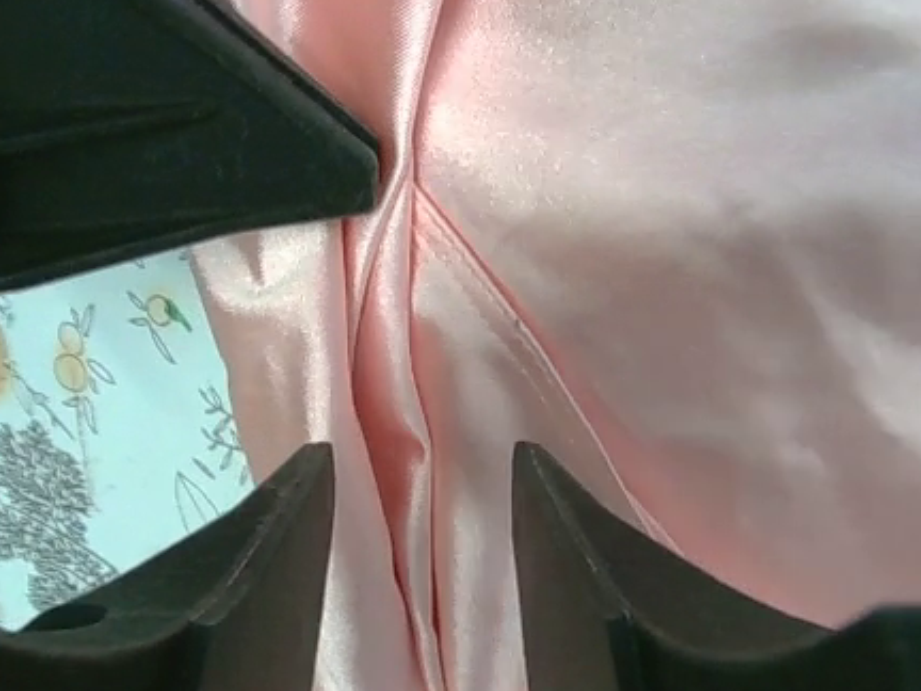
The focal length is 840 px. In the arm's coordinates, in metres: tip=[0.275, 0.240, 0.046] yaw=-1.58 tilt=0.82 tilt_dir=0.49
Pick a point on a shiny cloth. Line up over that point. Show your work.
Shiny cloth: pixel (738, 111)
Where the gripper would land: (492, 422)
Gap right in the image ≈ 0.046 m
Gap up in the image ≈ 0.060 m
Image right, in the arm's axes = (cos(yaw), sin(yaw)) = (cos(-1.58), sin(-1.58)) = (-0.009, -1.000)
Image up, in the arm's axes = (-sin(yaw), cos(yaw)) = (1.000, -0.009)
Move = gap right · image right + gap up · image up = 0.046 · (-0.009, -1.000) + 0.060 · (1.000, -0.009) = (0.060, -0.047) m
Target = tip + move = (0.275, 0.240) + (0.060, -0.047) = (0.335, 0.193) m
Length of the move = √(0.060² + (-0.047)²) = 0.076 m
Lined up already (within 0.02 m)? 0.076 ≥ 0.02, so no
